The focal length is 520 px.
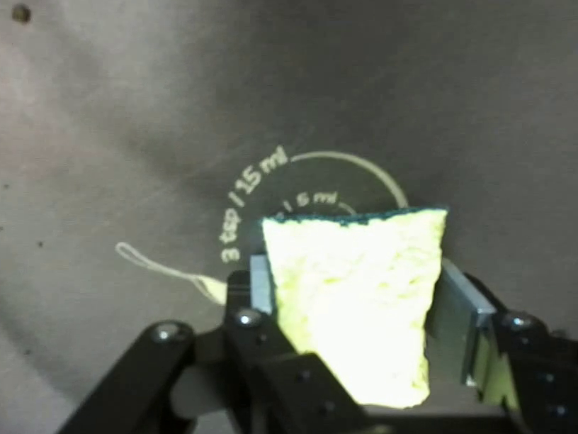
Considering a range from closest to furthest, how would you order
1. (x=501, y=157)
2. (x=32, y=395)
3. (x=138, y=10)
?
(x=138, y=10), (x=501, y=157), (x=32, y=395)

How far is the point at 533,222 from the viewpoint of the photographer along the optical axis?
16.7 cm

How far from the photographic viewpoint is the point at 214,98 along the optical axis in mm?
146

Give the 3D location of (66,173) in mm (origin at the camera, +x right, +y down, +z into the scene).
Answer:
(-67, -13, 152)

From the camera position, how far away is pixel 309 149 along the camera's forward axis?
0.503 feet

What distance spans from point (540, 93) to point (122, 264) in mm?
134

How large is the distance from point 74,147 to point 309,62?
72 millimetres

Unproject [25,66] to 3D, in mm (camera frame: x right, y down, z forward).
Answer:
(-72, -41, 139)

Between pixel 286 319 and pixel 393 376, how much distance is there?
0.04m

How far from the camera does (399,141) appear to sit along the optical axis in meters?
0.15

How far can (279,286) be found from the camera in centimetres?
14.9

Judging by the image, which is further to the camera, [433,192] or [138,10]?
[433,192]

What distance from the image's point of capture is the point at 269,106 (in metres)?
0.15

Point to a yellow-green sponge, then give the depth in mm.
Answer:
[357, 308], 151 mm

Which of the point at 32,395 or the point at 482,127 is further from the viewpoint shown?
the point at 32,395

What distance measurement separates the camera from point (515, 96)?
0.493ft

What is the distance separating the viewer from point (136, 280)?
0.555ft

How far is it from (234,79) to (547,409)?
10.6cm
